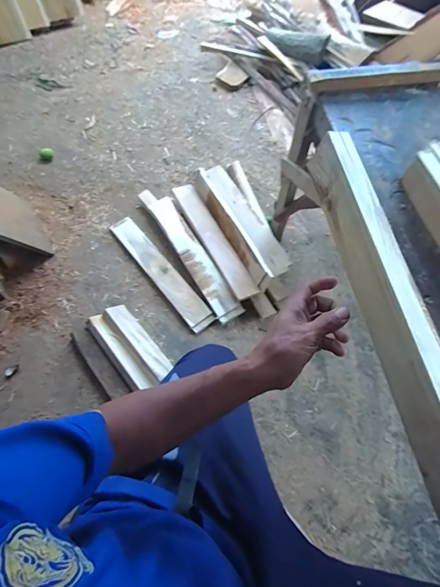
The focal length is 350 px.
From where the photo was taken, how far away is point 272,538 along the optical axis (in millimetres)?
529

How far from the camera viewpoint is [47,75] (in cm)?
144.3

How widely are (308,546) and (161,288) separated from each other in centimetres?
70.9

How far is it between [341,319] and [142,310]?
71.3 cm

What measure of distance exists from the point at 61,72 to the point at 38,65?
0.391 ft

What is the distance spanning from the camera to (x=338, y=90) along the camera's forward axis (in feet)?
2.279

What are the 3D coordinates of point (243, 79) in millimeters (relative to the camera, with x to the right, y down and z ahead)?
(97, -886, 1434)

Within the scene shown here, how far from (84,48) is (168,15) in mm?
469

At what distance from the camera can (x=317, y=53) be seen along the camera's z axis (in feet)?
4.352

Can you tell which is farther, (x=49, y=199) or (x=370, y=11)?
(x=370, y=11)

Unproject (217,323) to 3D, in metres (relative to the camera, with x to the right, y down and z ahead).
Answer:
(-0.008, 0.082, 0.953)

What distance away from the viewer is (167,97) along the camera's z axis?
1.413m

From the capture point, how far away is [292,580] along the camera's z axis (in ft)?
1.630

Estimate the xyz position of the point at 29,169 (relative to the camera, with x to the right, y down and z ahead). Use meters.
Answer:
(-0.692, -0.449, 1.257)

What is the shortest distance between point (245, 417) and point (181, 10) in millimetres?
1982

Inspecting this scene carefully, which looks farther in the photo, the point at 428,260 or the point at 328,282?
the point at 428,260

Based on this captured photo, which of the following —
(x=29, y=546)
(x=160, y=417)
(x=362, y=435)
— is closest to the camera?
(x=29, y=546)

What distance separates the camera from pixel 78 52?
1552 millimetres

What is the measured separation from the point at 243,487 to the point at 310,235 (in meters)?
0.785

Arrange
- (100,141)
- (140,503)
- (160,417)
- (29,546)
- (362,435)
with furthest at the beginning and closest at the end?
(100,141) → (362,435) → (140,503) → (160,417) → (29,546)

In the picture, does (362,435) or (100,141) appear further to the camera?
(100,141)

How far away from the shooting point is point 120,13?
1727mm

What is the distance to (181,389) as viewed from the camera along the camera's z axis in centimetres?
39.6
